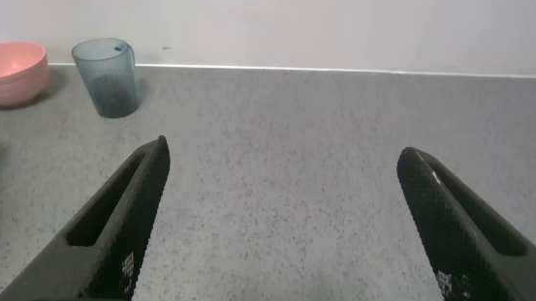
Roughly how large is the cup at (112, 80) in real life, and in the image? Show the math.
True size ≈ 13.2 cm
Edge pixels: (97, 38), (125, 115)
Apparent size = √((125 − 97)² + (115 − 38)²) = 82 px
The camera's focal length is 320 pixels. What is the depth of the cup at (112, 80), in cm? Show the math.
Distance = focal length × true size ÷ apparent size = 320 × 13.2 ÷ 82 = 51.5 cm
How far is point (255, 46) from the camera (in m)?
0.67
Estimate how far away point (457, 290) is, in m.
0.09
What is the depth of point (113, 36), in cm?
64.4
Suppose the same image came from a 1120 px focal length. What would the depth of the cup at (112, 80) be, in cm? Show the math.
Distance = focal length × true size ÷ apparent size = 1120 × 13.2 ÷ 82 = 180.3 cm
